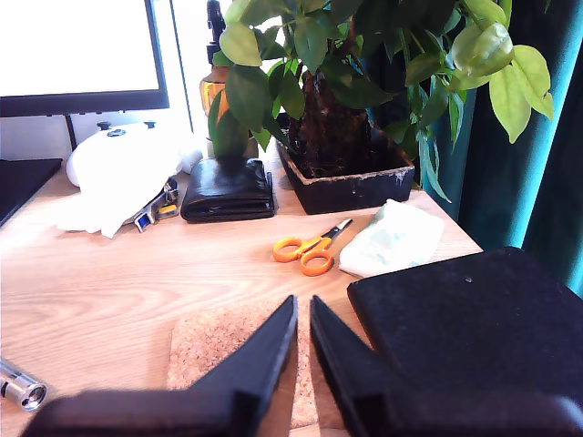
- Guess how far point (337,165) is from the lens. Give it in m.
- 0.470 m
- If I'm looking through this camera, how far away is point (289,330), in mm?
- 104 mm
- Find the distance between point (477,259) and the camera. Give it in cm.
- 31.1 cm
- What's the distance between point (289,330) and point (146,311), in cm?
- 24.3 cm
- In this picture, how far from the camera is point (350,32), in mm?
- 367 mm
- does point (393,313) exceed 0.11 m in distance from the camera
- Yes
